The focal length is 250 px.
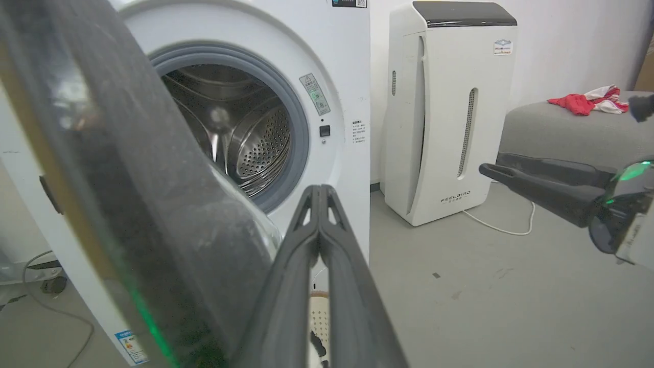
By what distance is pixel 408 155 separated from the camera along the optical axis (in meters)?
0.875

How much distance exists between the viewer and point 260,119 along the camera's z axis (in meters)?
0.791

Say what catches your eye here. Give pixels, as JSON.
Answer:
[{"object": "door", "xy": [127, 204]}]

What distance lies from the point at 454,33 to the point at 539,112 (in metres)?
0.777

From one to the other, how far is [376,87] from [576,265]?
0.913 metres

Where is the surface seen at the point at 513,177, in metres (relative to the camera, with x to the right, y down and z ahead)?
(0.178, 0.000, 0.228)

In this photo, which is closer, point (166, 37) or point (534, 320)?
point (166, 37)

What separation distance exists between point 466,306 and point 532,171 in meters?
0.571

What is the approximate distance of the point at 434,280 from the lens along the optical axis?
2.405 feet

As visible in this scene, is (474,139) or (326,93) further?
(474,139)

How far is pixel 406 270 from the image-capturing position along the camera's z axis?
780 mm

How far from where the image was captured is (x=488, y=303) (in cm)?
64.7

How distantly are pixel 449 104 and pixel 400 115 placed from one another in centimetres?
16.1

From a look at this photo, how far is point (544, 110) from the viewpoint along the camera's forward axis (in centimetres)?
112.8

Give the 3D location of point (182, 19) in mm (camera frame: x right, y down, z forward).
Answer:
(-208, -233, 356)

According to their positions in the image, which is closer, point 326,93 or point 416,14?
point 326,93

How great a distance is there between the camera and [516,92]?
4.006 ft

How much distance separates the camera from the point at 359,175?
0.554 metres
